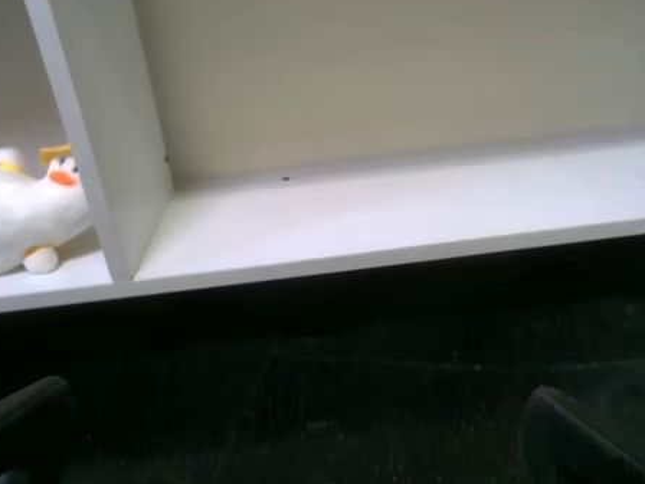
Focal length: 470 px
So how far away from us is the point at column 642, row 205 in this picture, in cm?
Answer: 34.7
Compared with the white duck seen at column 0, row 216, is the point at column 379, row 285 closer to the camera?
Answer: No
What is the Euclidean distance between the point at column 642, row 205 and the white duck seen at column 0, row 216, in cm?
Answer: 44.7
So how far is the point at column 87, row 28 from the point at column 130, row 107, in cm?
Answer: 7.6
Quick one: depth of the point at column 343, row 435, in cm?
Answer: 29.5
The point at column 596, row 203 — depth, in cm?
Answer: 35.5
